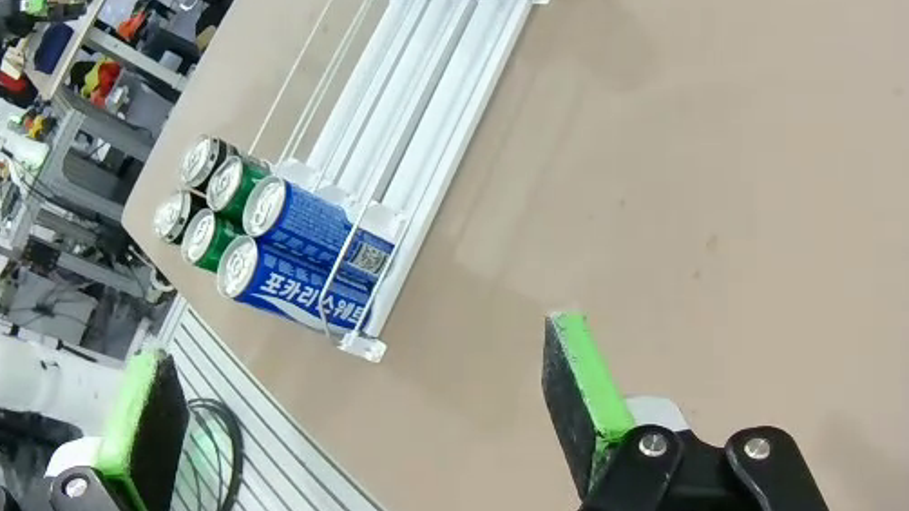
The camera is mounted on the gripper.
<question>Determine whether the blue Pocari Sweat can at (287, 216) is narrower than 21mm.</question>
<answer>No.</answer>
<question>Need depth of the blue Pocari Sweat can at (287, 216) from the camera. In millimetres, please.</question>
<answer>~497mm.</answer>
